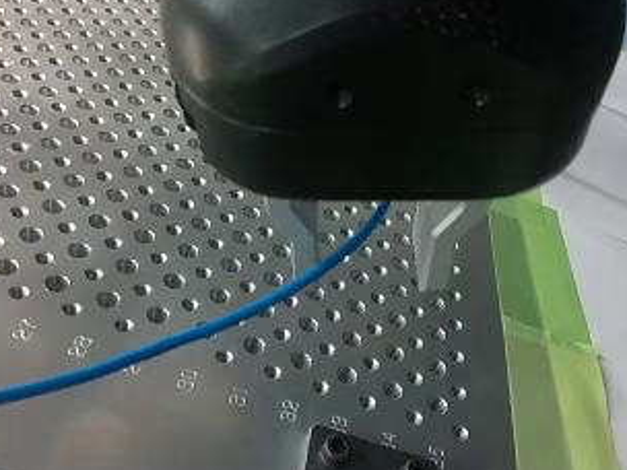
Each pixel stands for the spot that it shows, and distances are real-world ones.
The estimated distance from the spot at pixel <599, 301> to the spot at pixel <588, 301> is 8 mm.
The camera is separated from the spot at pixel <209, 454> by 211 mm.
From the lens, the spot at pixel <130, 240> is about 274 mm away.
The segment joining the spot at pixel <335, 207> and the spot at pixel <130, 240> has a length of 111 mm.
